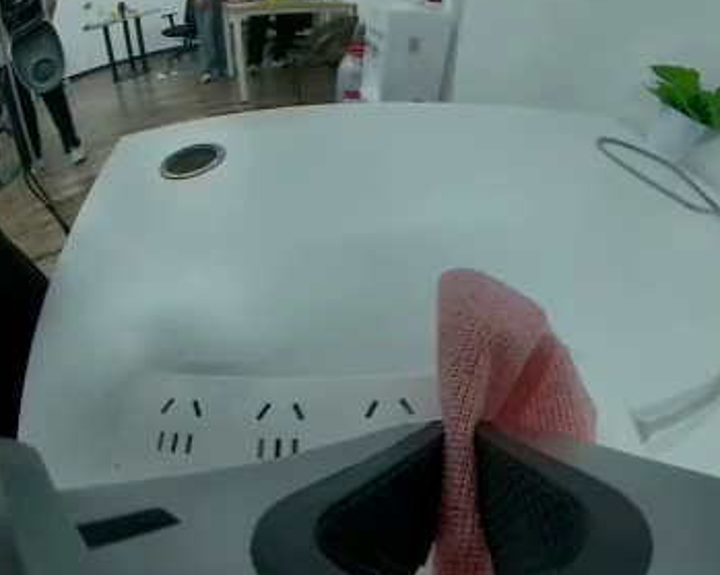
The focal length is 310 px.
(1) Work out whether the surface at column 273, row 40 or the surface at column 434, row 196 is the more distant one.
Solution: Probably the surface at column 273, row 40.
(2) From the camera's point of view, which is nearer: the surface at column 702, row 266 or the surface at column 333, row 15?
Solution: The surface at column 702, row 266 sits closer.
(3) The surface at column 279, row 79 or the surface at column 199, row 324: which one is nearer the camera?
Solution: That would be the surface at column 199, row 324.
(4) Give me the range from the camera to the surface at column 718, row 207.
Solution: About 0.276 metres.
(5) What is the true 3D distance from the surface at column 434, row 196 to the surface at column 279, row 79?
Solution: Close to 3.170 metres.
(6) Estimate the distance that separates the surface at column 199, row 324 and the surface at column 333, row 15.
Solution: Straight line: 3.057 metres.
